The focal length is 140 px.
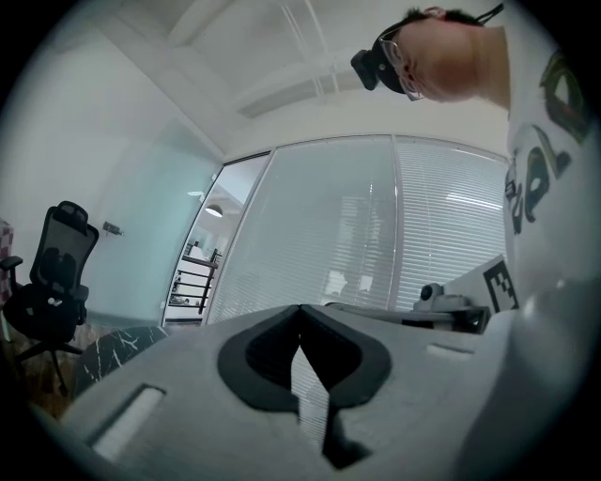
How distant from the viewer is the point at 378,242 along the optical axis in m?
0.682

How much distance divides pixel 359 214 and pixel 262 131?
5.848 ft

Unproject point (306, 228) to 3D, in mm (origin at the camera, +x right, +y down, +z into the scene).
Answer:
(50, -48, 879)

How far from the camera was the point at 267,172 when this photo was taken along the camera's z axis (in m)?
1.268

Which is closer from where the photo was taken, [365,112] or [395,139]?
[395,139]

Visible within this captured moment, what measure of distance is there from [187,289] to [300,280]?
2129mm

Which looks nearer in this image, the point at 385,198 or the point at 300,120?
the point at 385,198

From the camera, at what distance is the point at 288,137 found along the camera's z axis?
134.2cm

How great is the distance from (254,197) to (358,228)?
2.951 feet

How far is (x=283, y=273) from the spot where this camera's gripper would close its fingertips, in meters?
0.744

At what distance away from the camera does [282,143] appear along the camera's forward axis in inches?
52.66

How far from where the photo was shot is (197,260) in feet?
6.305

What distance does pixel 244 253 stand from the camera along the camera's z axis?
1000 mm

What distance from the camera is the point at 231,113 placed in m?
1.753

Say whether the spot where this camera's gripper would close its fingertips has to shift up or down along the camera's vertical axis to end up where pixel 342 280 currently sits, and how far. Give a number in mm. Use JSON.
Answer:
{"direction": "down", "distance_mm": 172}

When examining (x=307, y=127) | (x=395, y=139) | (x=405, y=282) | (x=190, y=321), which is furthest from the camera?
(x=190, y=321)

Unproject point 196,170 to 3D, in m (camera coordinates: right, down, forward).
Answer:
(-1.321, -0.856, 1.515)

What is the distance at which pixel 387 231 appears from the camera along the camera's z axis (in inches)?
26.84

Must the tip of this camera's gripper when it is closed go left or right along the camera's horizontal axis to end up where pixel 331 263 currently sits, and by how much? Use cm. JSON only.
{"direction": "right", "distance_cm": 17.1}

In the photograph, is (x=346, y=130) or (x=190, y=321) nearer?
(x=346, y=130)

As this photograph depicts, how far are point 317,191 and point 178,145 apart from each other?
174.8cm

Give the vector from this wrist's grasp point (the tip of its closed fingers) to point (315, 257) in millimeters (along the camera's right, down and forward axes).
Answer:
(90, 68, 676)

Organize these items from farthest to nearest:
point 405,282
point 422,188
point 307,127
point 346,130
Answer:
point 307,127 → point 346,130 → point 422,188 → point 405,282

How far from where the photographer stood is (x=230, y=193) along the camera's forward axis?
2.341 metres

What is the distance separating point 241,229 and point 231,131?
6.280ft

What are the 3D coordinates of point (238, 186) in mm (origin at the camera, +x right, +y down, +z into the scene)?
(-980, -809, 2131)

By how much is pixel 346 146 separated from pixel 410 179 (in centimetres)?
58.5
